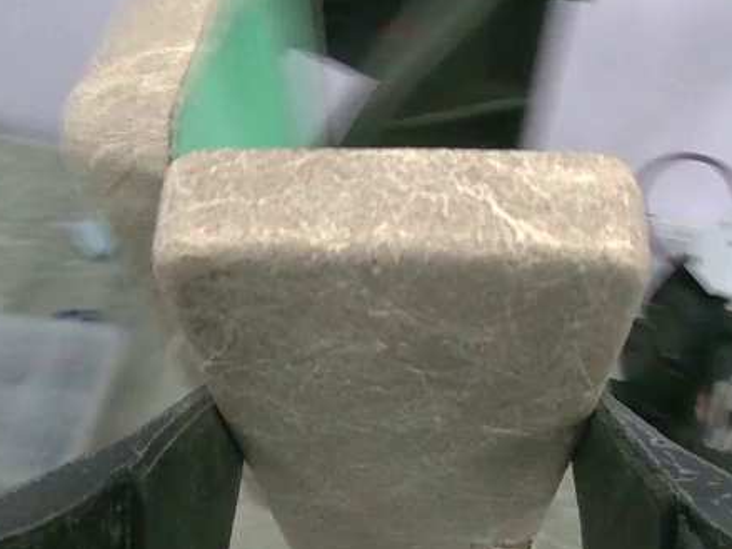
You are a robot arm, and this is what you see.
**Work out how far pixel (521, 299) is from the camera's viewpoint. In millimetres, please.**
approximately 92mm

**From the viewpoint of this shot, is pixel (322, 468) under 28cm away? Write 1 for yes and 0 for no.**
1

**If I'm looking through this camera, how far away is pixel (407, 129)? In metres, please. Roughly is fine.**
approximately 0.19m

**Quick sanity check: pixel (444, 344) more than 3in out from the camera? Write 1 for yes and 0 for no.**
1

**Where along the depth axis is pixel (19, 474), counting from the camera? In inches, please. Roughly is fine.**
approximately 19in

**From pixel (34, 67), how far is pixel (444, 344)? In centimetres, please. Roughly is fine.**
approximately 83cm

